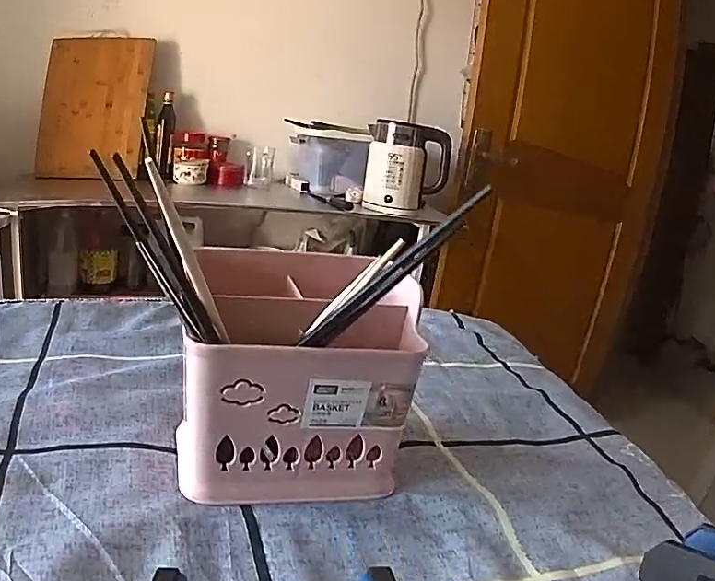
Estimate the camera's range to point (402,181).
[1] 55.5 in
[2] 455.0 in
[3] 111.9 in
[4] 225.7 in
[1]
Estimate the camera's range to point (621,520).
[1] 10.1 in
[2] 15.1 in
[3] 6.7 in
[2]
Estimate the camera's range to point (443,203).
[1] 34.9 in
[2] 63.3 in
[2]
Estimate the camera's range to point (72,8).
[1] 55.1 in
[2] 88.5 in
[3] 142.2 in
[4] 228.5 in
[1]
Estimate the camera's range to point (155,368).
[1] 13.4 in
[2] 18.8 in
[2]
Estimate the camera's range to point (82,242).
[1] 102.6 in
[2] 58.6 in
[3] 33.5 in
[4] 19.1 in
[2]
